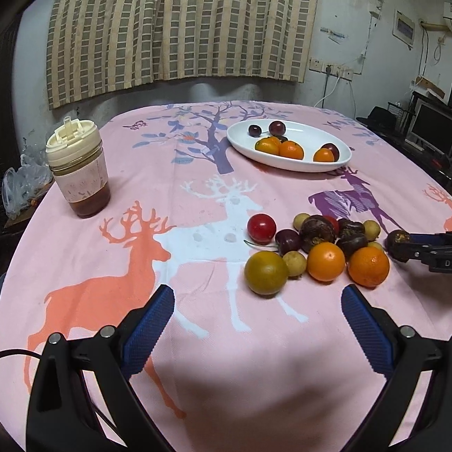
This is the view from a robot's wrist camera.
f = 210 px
Q1. Estimate the width of the yellow-green fruit at (266, 273): is it above 7 centimeters? Reply YES or NO.
A1. NO

Q2. Would a robot that picked up the yellow-green fruit at (266, 273) and carried it to the white plate at (311, 138) need to move it farther from the camera or closer to the camera?
A2. farther

Q3. Picture-wise, does getting the yellow-green fruit at (266, 273) to the white plate at (311, 138) require moving it down or up?
A3. up

Q4. Should the white plate at (311, 138) be moved right or left so that it lands in the horizontal middle of the photo?
A4. left

